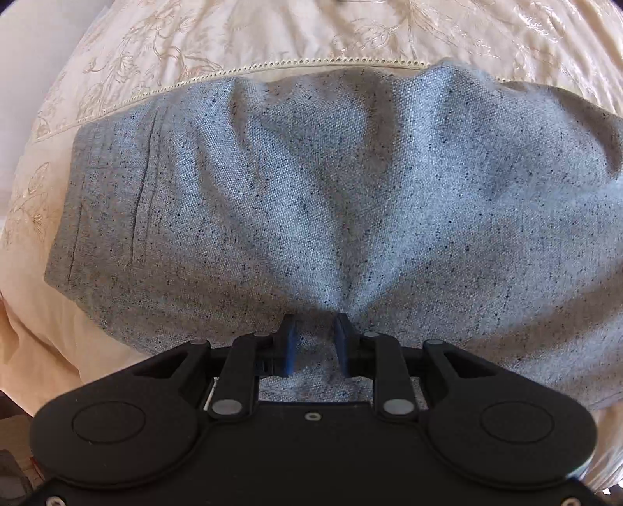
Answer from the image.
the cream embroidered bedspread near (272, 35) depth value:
19.0 cm
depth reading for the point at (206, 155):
14.5 cm
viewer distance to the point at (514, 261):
11.9 cm
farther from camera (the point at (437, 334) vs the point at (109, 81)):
the point at (109, 81)
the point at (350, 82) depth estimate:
12.6 cm
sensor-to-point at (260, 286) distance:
14.4 cm
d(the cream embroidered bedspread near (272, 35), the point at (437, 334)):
25.1 cm
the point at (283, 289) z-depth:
14.1 cm
